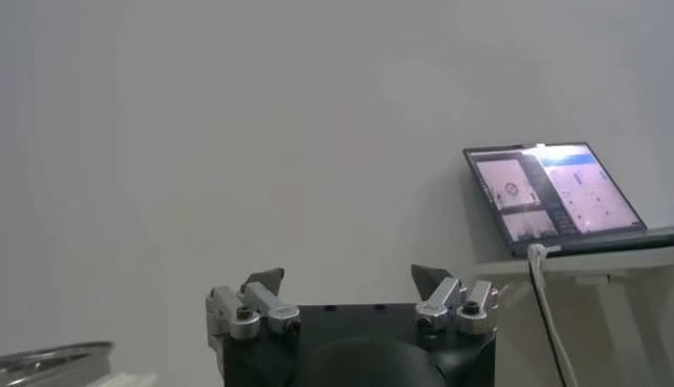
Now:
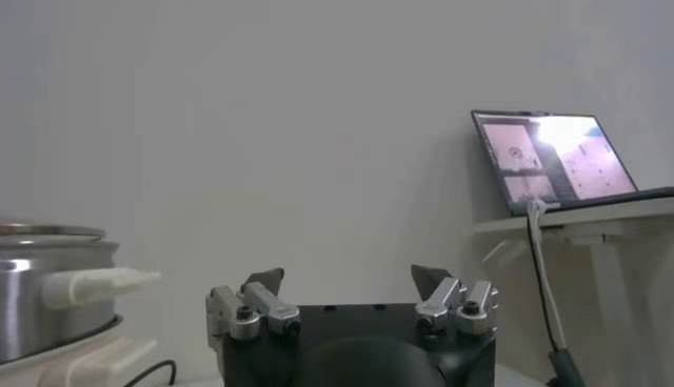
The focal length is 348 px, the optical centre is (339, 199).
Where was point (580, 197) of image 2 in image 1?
[581, 229]
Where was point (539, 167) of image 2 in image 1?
[537, 201]
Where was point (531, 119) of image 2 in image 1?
[523, 152]
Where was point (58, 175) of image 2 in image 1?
[53, 253]
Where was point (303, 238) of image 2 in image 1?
[304, 293]
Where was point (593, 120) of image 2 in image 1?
[585, 147]
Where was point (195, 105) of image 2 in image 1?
[188, 169]
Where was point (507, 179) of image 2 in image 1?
[505, 217]
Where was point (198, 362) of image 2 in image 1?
out of view
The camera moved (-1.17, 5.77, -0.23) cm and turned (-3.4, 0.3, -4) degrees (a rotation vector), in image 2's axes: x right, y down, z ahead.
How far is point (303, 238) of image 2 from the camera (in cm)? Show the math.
Same point in image 1: (304, 293)
Lens distortion: small
Without the rotation = (304, 293) rotated by (3.4, -0.3, 4) degrees = (297, 269)
Parallax in y = 269 - 238 = 31 px
Pixels from centre = 269 - 199 = 70 px
Depth = (focal length * move down - pixels from centre * move ahead) / parallax = (348 * 5.77 - 70 * (-0.23)) / 31 = (2007.96 - (-16.1)) / 31 = 2024.06 / 31 = 65.3 cm
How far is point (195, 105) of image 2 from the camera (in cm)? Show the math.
Same point in image 1: (188, 169)
Lens distortion: small
Without the rotation = (188, 169) rotated by (3.4, -0.3, 4) degrees = (188, 137)
Parallax in y = 137 - 105 = 32 px
Pixels from centre = 137 - 199 = -62 px
Depth = (focal length * move down - pixels from centre * move ahead) / parallax = (348 * 5.77 - (-62) * (-0.23)) / 32 = (2007.96 - 14.26) / 32 = 1993.7 / 32 = 62.3 cm
